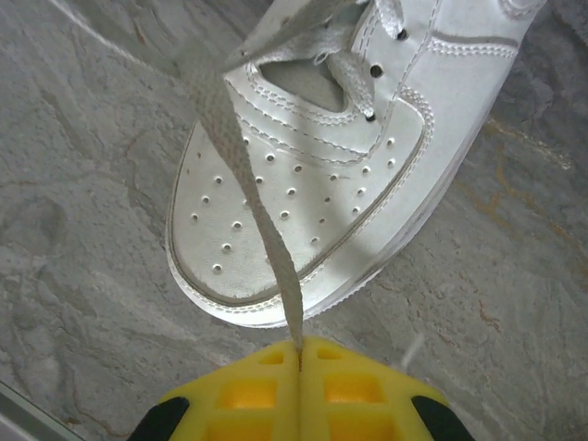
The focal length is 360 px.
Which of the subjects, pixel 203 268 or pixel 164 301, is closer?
pixel 203 268

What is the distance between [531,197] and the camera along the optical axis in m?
0.165

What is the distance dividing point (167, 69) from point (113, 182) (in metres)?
0.064

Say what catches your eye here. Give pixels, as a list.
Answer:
- flat white lace (268, 231)

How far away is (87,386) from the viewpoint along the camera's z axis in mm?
173

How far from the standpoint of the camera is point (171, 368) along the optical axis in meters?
0.171

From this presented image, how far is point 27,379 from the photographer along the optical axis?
0.175 meters

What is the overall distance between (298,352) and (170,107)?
14.5cm

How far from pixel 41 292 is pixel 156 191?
0.252ft

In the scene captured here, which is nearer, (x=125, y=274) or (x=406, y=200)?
(x=406, y=200)

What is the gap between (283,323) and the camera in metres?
0.133

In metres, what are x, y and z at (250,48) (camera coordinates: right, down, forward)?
(-0.013, -0.051, 0.106)

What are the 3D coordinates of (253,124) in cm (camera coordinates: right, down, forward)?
(-1.2, -2.9, 11.0)

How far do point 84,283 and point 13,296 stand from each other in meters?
0.038

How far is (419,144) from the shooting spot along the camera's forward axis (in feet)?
0.390

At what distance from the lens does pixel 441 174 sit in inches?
5.10

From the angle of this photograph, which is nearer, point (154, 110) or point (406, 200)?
point (406, 200)

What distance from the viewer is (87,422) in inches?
6.76
